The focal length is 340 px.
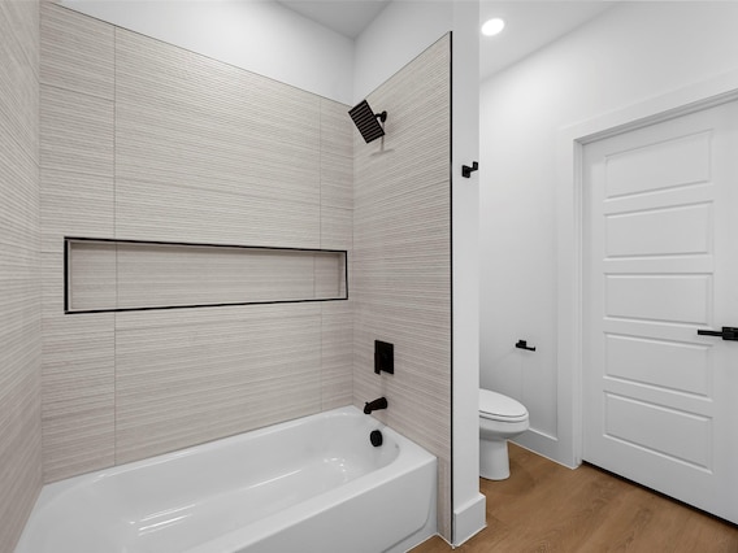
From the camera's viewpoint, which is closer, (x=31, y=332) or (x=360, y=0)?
(x=31, y=332)

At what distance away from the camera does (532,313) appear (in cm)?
238

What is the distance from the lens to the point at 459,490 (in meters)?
1.53

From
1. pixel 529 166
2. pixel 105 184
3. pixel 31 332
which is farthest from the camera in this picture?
pixel 529 166

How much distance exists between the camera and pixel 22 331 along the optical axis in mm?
1095

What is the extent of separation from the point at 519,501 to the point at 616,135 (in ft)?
6.95

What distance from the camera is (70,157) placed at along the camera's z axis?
4.43 ft

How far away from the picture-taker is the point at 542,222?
2.32 m

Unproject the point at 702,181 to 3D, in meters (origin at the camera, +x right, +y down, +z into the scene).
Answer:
(1.64, -0.47, 1.73)

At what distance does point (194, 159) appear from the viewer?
162 cm

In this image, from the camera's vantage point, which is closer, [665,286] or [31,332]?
[31,332]

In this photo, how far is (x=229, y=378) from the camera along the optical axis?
5.62ft

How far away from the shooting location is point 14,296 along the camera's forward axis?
1.04 metres

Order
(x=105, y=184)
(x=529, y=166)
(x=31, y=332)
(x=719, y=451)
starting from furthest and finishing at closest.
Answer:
1. (x=529, y=166)
2. (x=719, y=451)
3. (x=105, y=184)
4. (x=31, y=332)

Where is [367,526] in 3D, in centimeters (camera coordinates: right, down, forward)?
(-1, 95, 131)

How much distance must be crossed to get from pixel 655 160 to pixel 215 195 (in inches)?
91.3

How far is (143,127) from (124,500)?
159 cm

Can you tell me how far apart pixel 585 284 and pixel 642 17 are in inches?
58.0

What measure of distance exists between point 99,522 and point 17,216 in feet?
3.88

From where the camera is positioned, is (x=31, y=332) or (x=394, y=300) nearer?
(x=31, y=332)

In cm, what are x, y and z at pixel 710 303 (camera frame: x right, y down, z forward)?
(167, 13, 171)

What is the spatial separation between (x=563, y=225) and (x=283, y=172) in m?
1.72

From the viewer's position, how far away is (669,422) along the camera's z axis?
1839mm
